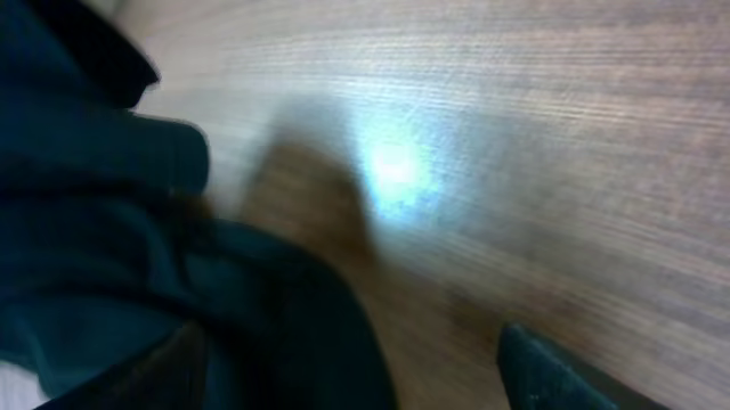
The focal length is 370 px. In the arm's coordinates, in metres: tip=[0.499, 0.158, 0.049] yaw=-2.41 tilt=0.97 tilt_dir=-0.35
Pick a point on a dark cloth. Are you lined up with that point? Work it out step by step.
Dark cloth: pixel (120, 269)
Where the gripper would land if lowered vertically: (449, 344)
Error right in the image ≈ -0.142 m
Error up in the image ≈ 0.033 m
Image right, in the arm's axes = (cos(yaw), sin(yaw)) = (cos(-2.41), sin(-2.41)) = (-0.744, -0.668)
Image up, in the arm's axes = (-sin(yaw), cos(yaw)) = (0.668, -0.744)
Move = error right * image right + error up * image up = -0.142 * (-0.744, -0.668) + 0.033 * (0.668, -0.744) = (0.128, 0.070) m
Goal = tip + move = (0.499, 0.158) + (0.128, 0.070) = (0.627, 0.228) m
Distance to move = sqrt(0.128^2 + 0.070^2) = 0.146 m
Lined up (within 0.02 m)? 0.146 >= 0.02, so no
